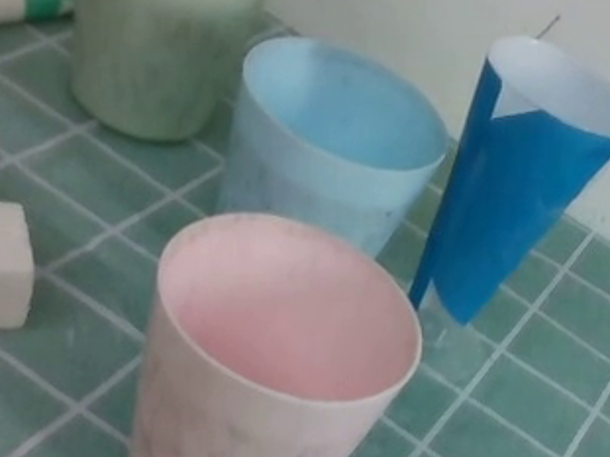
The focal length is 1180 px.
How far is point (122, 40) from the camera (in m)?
0.472
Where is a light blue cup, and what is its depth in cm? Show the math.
Location: (332, 177)
Opposite edges: (234, 116), (432, 174)
Size in pixels = √((432 − 234)² + (174 − 116)²) = 206 px
Real size ≈ 7.0 cm
Depth = focal length × real size / size in pixels = 1180 × 7.0 / 206 = 40.1 cm
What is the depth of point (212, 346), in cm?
37.9
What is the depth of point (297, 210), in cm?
41.2
